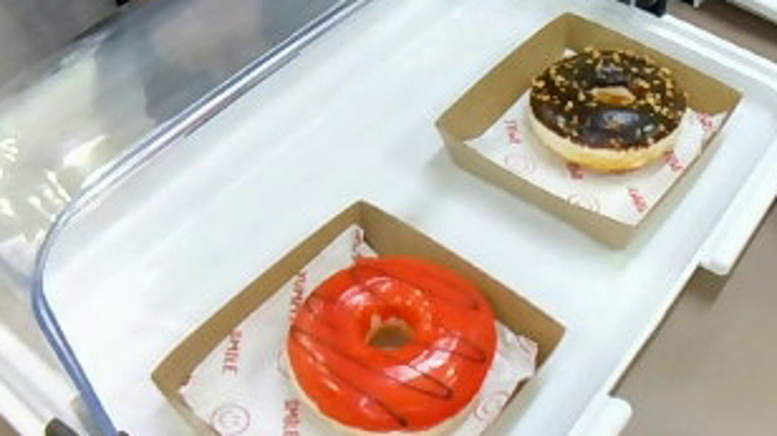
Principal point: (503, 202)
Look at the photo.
Where in 3D space is the red donut, relative to the camera? Use the camera axes x right, y down, z forward and give the answer in cm.

[-5.2, 6.6, 41.2]

